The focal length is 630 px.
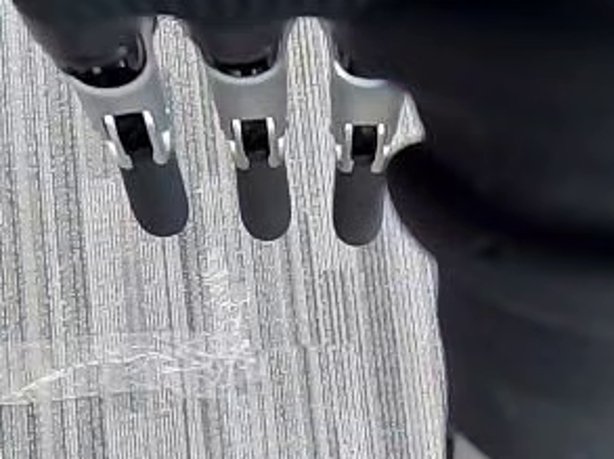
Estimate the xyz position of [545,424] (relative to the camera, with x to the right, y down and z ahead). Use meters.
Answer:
(0.023, 0.019, 0.059)

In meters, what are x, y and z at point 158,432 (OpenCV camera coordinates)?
(-0.136, 0.185, 0.565)

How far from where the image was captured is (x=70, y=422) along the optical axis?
0.553 metres

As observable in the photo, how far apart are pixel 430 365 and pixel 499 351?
614 millimetres

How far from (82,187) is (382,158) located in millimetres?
512

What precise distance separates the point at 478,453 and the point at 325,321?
1.873 feet

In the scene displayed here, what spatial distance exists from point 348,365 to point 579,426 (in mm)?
580

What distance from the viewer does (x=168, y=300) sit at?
604 millimetres

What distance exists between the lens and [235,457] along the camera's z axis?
57.3 cm

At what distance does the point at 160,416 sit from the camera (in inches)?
22.43

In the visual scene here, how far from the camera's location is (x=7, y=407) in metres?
0.548

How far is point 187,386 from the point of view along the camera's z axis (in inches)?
22.95

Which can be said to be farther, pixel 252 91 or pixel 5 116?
pixel 5 116

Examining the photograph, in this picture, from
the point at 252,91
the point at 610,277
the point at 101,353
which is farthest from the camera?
the point at 101,353

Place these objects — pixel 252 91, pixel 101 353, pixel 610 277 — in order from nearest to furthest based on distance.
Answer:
pixel 610 277 < pixel 252 91 < pixel 101 353

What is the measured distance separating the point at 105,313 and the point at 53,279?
2.13 inches

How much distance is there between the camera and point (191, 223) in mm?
632

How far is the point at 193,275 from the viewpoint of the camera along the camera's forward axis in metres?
0.616

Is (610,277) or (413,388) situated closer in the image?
(610,277)

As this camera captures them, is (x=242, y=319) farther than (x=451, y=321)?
Yes

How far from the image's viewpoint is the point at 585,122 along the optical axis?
50 millimetres

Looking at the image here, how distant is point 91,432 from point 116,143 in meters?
0.469

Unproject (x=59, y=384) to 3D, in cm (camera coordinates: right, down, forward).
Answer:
(-21.9, 13.8, 56.1)
